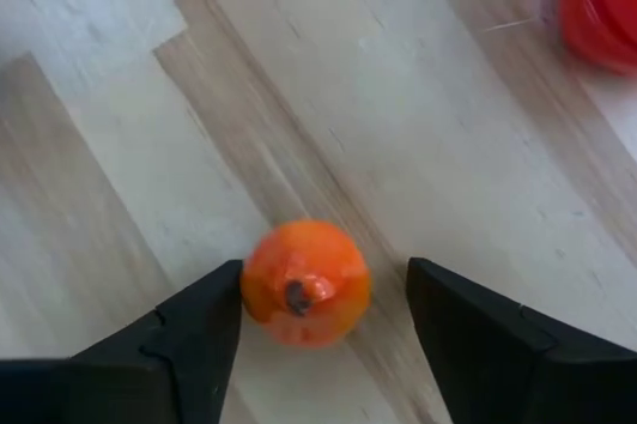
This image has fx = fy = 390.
Q1. How long is a straight line from the fingertips to the small round fruit at (305, 284) in meters?
A1. 0.028

